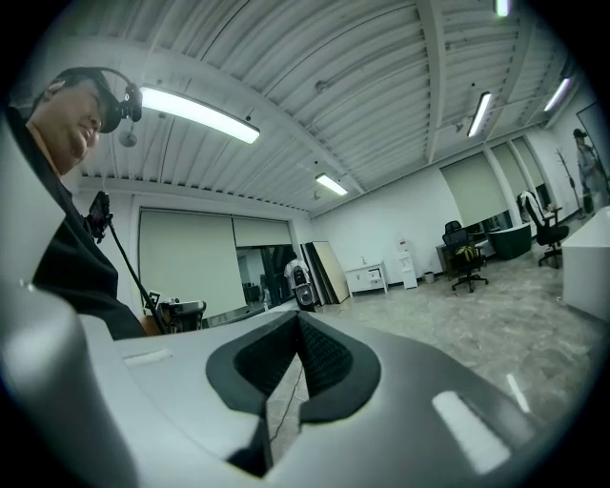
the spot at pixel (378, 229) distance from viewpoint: 3.8 m
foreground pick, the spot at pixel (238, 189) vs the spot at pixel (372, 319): The spot at pixel (372, 319)
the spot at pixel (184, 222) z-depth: 2.2 m
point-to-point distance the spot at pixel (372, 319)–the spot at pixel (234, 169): 3.5 m
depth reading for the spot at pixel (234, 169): 2.2 m
